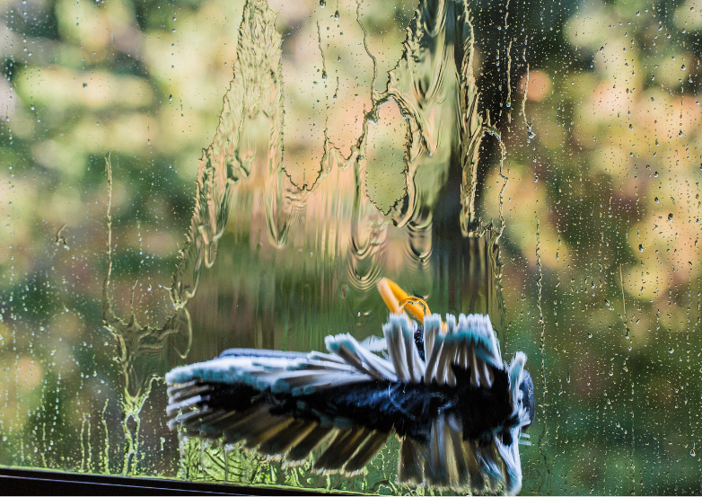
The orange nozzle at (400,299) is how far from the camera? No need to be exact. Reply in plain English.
In camera coordinates, the orange nozzle at (400,299) has a depth of 43 cm.
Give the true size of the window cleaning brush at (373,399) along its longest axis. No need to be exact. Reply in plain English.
The longest measurement of the window cleaning brush at (373,399) is around 26 cm.
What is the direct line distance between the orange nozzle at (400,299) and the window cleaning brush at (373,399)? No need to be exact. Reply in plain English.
The estimated distance from the window cleaning brush at (373,399) to the orange nozzle at (400,299) is 7 cm.
